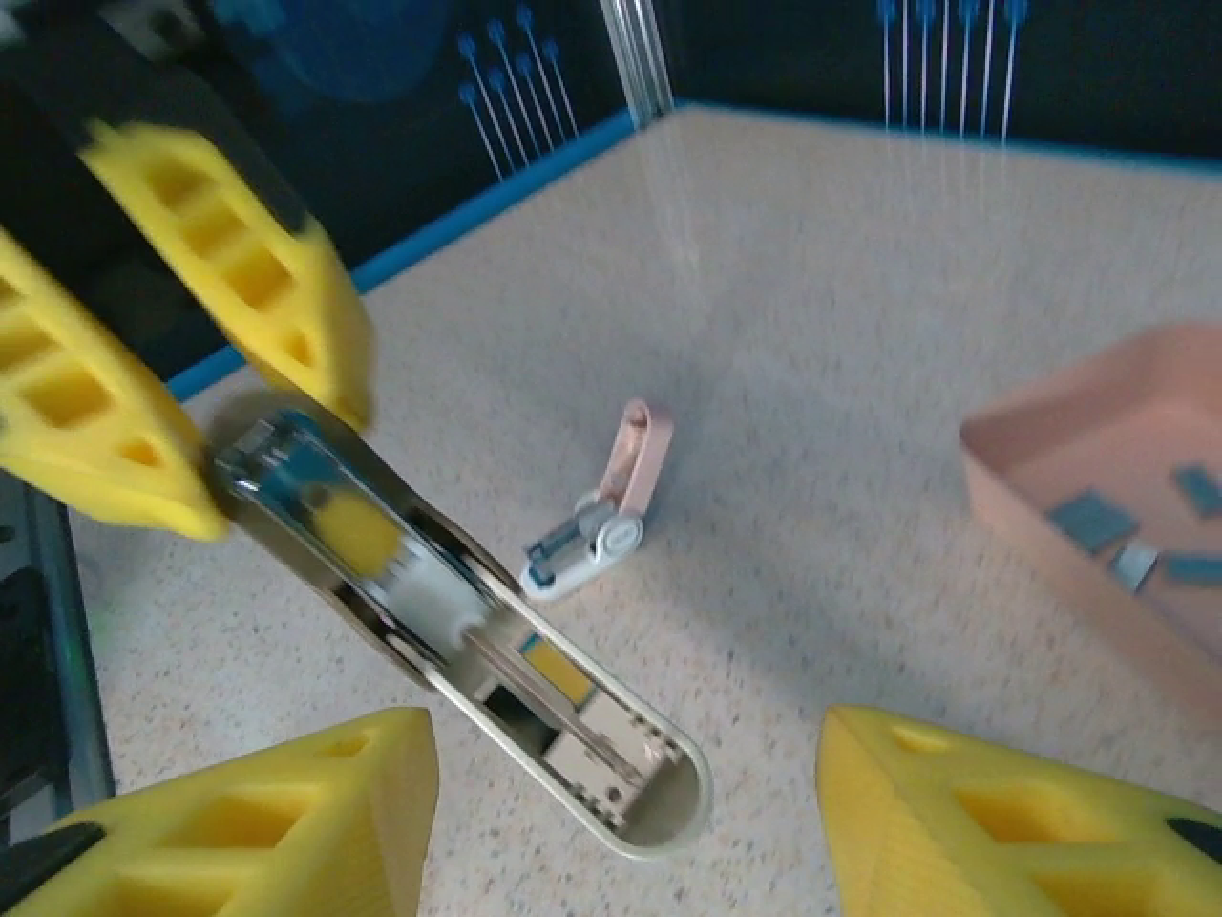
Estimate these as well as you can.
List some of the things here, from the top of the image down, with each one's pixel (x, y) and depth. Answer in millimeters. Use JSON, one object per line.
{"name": "pink tray", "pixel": [1117, 423], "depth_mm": 349}
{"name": "small gray-blue piece", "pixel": [1089, 518], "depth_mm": 314}
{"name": "pink and white clip", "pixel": [606, 526], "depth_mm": 364}
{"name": "small gray-blue piece", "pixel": [1135, 562], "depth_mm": 295}

